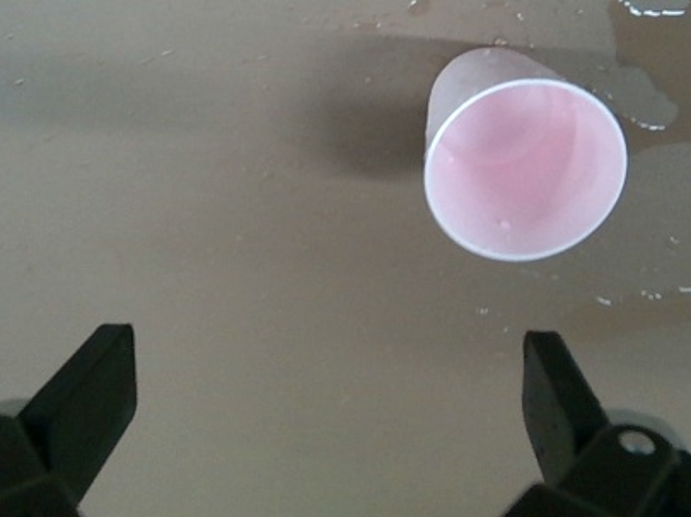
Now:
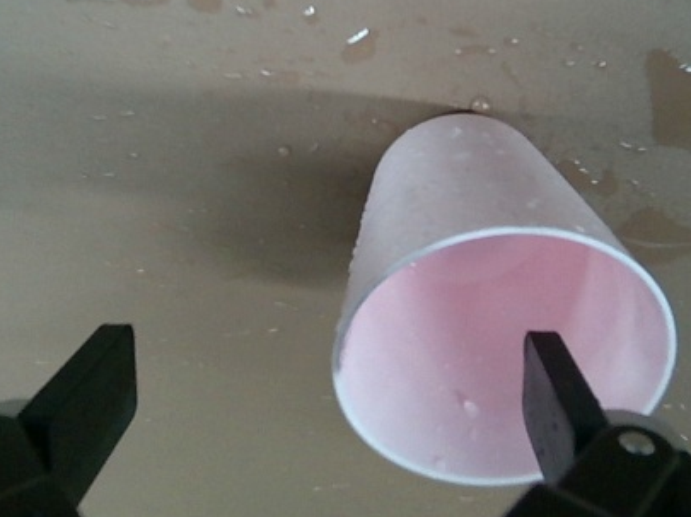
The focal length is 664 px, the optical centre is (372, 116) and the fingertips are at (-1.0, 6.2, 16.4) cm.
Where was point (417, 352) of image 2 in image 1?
[467, 196]
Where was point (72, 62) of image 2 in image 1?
[228, 22]
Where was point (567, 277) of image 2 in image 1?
[564, 149]
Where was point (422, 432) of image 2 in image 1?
[475, 232]
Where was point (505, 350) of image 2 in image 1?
[525, 197]
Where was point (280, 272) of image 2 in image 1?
[364, 170]
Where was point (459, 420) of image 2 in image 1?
[498, 231]
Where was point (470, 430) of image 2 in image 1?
[505, 236]
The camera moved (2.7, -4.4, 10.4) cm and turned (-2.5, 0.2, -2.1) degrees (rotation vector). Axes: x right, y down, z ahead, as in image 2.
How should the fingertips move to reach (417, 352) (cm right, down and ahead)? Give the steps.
Same point in image 1: (467, 196)
Lens distortion: small
Corrected for the turn = (467, 196) rotated by (2.5, -0.2, 2.1) degrees = (462, 170)
Parallax in y = 170 - 352 = -182 px
Pixels from centre = 170 - 116 = 54 px
Depth = (focal length * move down - pixels from centre * move ahead) / parallax = (664 * (-4.4) - 54 * 10.4) / (-182) = (-2921.6 - 561.6) / (-182) = -3483.2 / (-182) = 19.1 cm
Right of the camera = (x - centre x) * depth / focal length = (417 - 372) * 19.1 / 664 = 1.3 cm
Down from the camera = (y - centre y) * depth / focal length = (352 - 116) * 19.1 / 664 = 6.8 cm
From the fingertips = (right, down, depth) - fingertips = (1.3, 6.8, 19.1) - (-1.0, 6.2, 16.4) = (2.3, 0.6, 2.7) cm
Between the fingers? no
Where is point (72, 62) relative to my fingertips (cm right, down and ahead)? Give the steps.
Same point in image 1: (228, 22)
Lens distortion: small
Corrected for the turn = (228, 22) rotated by (2.5, -0.2, 2.1) degrees = (229, -13)
Parallax in x = 229 - 72 = 157 px
Pixels from centre = 229 - 372 = -143 px
Depth = (focal length * move right - pixels from centre * move ahead) / parallax = (664 * 2.7 - (-143) * 10.4) / 157 = (1792.8 - (-1487.2)) / 157 = 3280 / 157 = 20.9 cm
Right of the camera = (x - centre x) * depth / focal length = (72 - 372) * 20.9 / 664 = -9.4 cm
Down from the camera = (y - centre y) * depth / focal length = (62 - 116) * 20.9 / 664 = -1.7 cm
From the fingertips = (right, down, depth) - fingertips = (-9.4, -1.7, 20.9) - (-1.0, 6.2, 16.4) = (-8.4, -7.9, 4.5) cm
Between the fingers? no
